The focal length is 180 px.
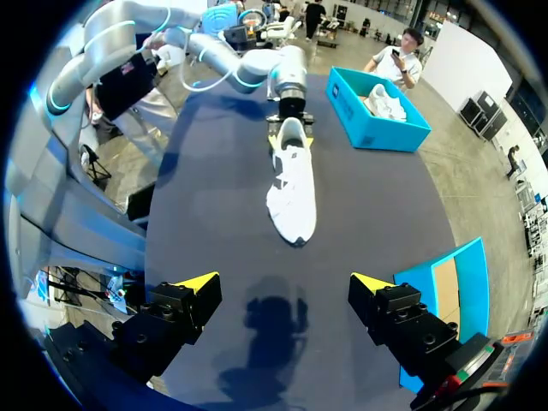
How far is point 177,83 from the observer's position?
7.005 ft

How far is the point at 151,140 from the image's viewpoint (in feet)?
3.411

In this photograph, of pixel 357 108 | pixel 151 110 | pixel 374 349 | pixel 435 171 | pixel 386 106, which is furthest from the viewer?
pixel 435 171

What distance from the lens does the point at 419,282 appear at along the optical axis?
0.937ft

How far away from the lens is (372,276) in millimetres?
384

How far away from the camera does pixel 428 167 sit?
159.9cm

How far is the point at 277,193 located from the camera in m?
0.393

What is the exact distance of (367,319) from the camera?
0.083 metres

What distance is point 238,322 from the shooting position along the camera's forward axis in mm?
330

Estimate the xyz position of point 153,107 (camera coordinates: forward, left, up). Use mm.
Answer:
(800, 871, 679)

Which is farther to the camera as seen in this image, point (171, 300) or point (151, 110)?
point (151, 110)

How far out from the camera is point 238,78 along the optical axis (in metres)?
0.441

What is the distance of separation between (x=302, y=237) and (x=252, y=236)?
12.0 cm

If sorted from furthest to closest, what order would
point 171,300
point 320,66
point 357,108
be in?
1. point 320,66
2. point 357,108
3. point 171,300

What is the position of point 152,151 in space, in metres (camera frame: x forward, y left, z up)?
(1.101, 1.069, 0.478)

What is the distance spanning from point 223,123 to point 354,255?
1.932 ft

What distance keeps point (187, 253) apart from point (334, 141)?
0.544 metres

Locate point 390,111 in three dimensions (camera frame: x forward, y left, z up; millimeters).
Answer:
(533, -400, 380)

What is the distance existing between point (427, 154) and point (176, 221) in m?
2.559

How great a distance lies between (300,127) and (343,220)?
0.256 meters

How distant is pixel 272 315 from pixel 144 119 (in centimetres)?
139.5

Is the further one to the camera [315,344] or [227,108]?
[227,108]

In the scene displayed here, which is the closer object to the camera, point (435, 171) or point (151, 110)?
point (151, 110)
